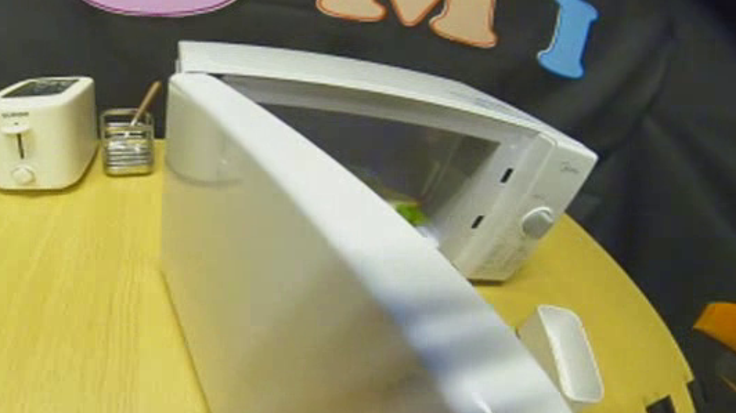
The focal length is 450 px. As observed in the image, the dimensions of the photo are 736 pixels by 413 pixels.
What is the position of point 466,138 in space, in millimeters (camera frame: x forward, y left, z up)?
(488, -116, 85)

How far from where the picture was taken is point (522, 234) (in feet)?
1.683

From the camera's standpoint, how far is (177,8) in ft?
1.919

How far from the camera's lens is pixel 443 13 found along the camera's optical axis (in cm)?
72.3

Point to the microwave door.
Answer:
[342,326]

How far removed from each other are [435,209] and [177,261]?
0.314m

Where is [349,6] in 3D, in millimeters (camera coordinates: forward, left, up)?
(663, -8, 365)

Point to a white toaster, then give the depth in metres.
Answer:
(36, 133), 0.402 metres

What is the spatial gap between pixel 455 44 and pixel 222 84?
1.988 ft

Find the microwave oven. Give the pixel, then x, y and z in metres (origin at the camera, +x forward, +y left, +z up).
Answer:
(494, 174), at (0.460, -0.138, 0.041)

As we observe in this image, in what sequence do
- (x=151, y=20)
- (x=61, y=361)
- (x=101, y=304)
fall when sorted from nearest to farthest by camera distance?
(x=61, y=361)
(x=101, y=304)
(x=151, y=20)

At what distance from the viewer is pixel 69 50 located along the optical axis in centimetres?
55.3

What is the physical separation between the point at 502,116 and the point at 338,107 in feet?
0.545

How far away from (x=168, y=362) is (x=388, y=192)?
0.324m

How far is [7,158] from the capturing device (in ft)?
1.302

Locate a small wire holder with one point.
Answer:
[127, 144]

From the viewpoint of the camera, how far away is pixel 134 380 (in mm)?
273

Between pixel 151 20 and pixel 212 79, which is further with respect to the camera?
pixel 151 20

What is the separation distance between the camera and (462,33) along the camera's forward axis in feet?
2.494

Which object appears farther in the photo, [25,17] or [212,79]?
[25,17]

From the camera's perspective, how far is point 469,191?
0.486 metres
